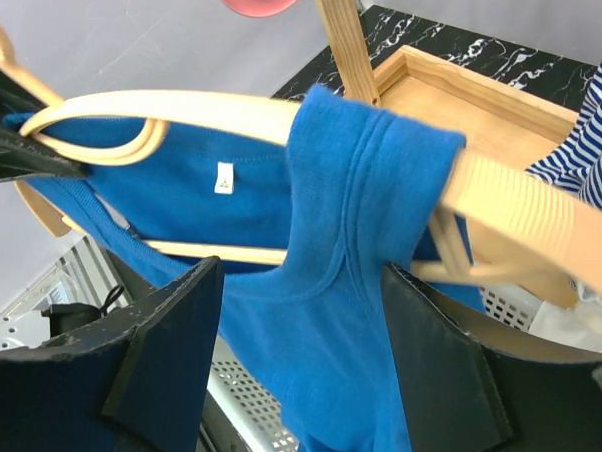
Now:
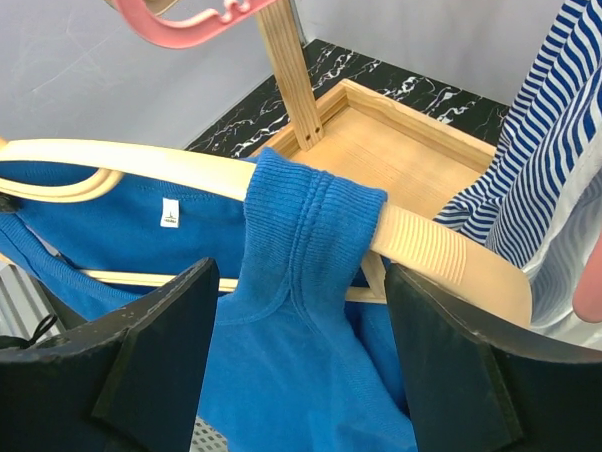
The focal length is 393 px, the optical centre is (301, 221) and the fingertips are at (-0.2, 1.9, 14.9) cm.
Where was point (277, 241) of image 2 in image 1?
[327, 191]
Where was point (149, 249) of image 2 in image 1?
[208, 218]
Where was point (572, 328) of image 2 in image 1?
out of view
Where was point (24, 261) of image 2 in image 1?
[96, 230]
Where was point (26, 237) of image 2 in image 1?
[95, 205]
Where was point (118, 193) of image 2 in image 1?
[176, 159]
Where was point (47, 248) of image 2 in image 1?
[113, 216]
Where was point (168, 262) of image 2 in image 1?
[228, 231]
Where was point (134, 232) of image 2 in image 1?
[193, 200]
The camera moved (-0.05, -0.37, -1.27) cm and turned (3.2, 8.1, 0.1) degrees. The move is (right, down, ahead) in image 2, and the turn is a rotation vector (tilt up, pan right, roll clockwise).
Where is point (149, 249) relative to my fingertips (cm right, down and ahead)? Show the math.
In image 1: (208, 218)
Lens distortion: small
Corrected for the turn = (208, 218) rotated by (-3.2, -8.1, -0.1) degrees = (147, 241)
Shift in y = 241 - 249 = -8 px, too small to triangulate
Estimated depth: about 23.8 cm
Right of the camera = (x - centre x) * depth / focal length = (149 - 301) * 23.8 / 393 = -9.2 cm
Down from the camera = (y - centre y) * depth / focal length = (249 - 221) * 23.8 / 393 = 1.7 cm
From the fingertips = (right, down, depth) - fingertips = (-9.2, 1.7, 23.8) - (-0.2, 1.9, 14.9) = (-9.0, -0.2, 8.9) cm
Between the fingers? no
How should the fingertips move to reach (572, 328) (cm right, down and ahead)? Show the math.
In image 1: out of view, so can't triangulate
Estimated depth: about 19.1 cm
Right of the camera: about 13.3 cm
Down from the camera: about 5.3 cm
From the fingertips = (right, down, depth) - fingertips = (13.3, 5.3, 19.1) - (-0.2, 1.9, 14.9) = (13.5, 3.4, 4.2) cm
Between the fingers? no
